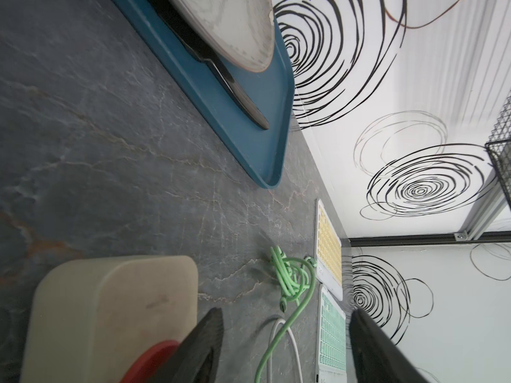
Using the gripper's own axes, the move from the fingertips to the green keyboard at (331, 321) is 8.6 centimetres to the right, 31.4 centimetres down and 20.9 centimetres forward.
